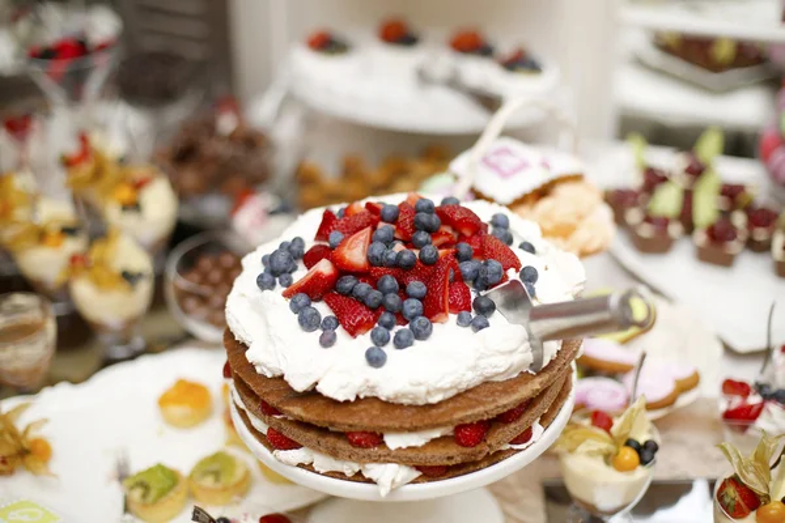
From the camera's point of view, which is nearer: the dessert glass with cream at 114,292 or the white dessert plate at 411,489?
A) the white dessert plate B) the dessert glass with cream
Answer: A
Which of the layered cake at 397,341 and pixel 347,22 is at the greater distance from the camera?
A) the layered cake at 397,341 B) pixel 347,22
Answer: B
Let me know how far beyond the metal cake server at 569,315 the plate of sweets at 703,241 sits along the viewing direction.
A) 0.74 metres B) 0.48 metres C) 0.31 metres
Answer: B
